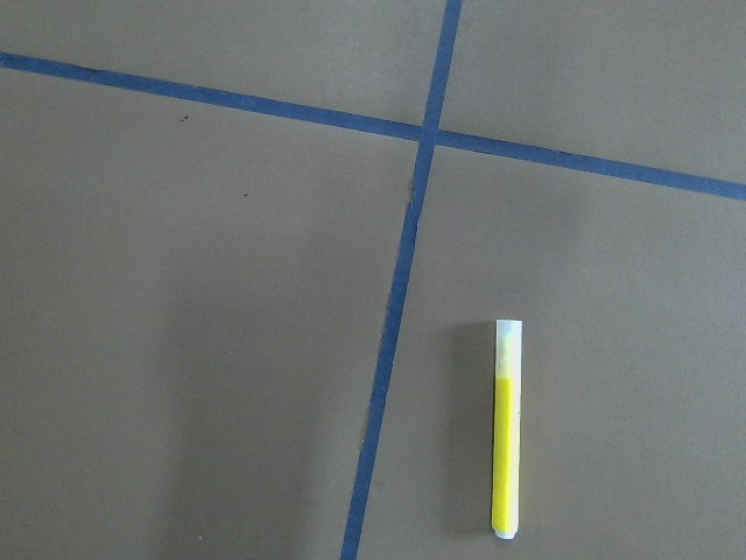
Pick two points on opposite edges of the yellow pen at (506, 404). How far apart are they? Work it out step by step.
Real span ≈ 13.4 cm
Edges: (504, 538), (508, 320)
Span in the image = sqrt((508 - 504)^2 + (538 - 320)^2) = 218 px
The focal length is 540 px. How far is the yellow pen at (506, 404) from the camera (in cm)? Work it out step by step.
Depth = focal length * real span / span in the image = 540 * 13.4 / 218 = 33.2 cm
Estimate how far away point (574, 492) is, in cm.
34.2
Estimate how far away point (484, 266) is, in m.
0.35
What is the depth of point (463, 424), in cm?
34.5
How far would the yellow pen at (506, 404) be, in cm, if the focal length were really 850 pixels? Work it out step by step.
Depth = focal length * real span / span in the image = 850 * 13.4 / 218 = 52.2 cm
